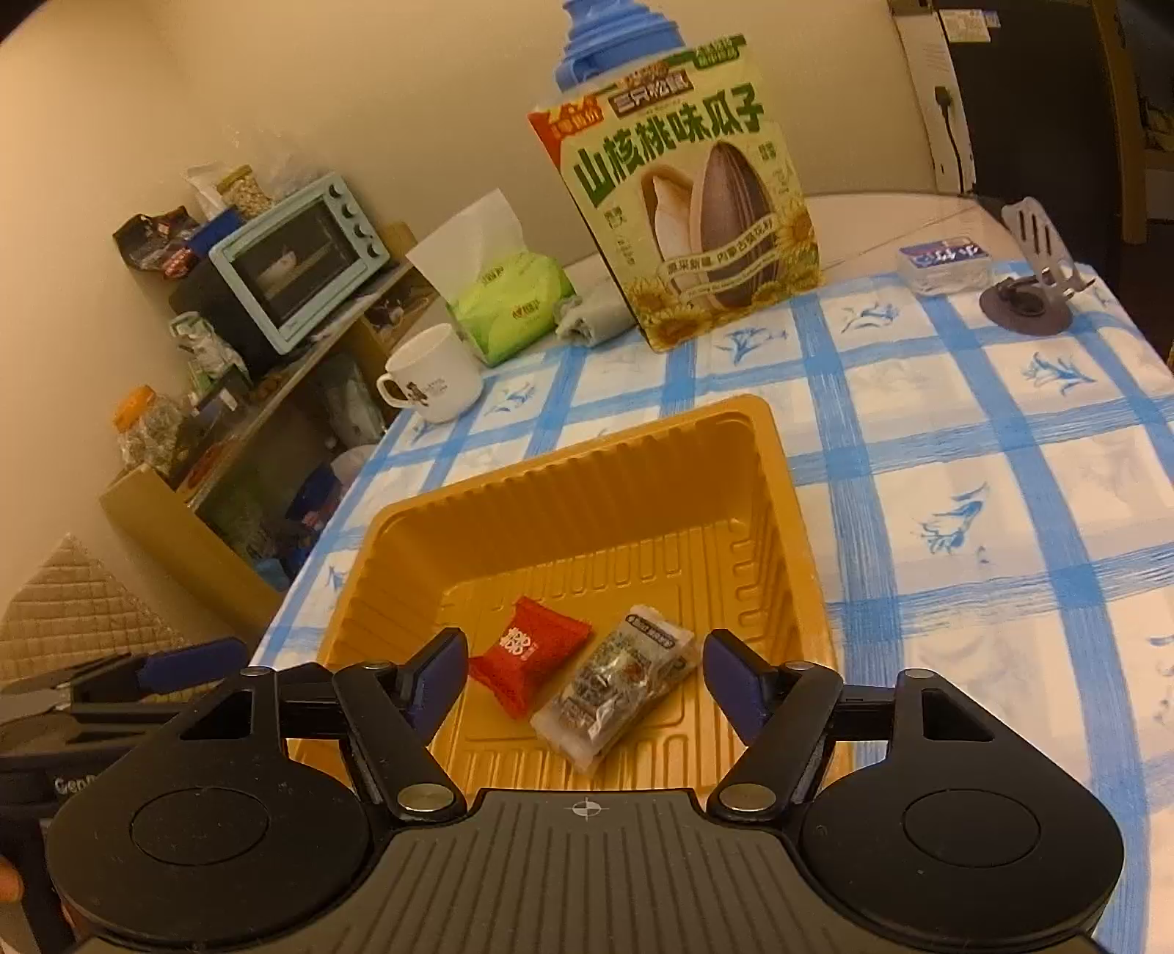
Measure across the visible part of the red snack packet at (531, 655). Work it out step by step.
Actual size ≈ 3.6 cm
Endpoints: (503, 632), (554, 674)
Apparent size = √((554 - 503)² + (674 - 632)²) = 66 px
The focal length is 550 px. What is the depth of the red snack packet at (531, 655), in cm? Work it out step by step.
Depth = focal length × actual size / apparent size = 550 × 3.6 / 66 = 30.0 cm
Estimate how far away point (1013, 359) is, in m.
0.299
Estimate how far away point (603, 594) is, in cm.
32.4
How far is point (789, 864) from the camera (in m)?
0.045
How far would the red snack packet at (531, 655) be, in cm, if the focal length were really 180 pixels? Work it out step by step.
Depth = focal length × actual size / apparent size = 180 × 3.6 / 66 = 9.8 cm
